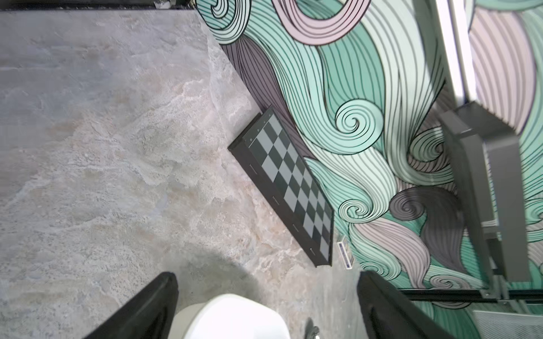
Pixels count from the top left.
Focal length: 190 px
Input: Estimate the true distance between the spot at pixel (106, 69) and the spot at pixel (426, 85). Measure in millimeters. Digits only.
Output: 570
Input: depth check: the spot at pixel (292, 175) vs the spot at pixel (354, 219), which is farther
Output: spot at pixel (354, 219)
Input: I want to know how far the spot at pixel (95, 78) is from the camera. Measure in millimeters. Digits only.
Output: 222
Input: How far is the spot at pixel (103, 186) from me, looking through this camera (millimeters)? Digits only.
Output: 195
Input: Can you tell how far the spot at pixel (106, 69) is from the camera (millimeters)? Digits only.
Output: 235
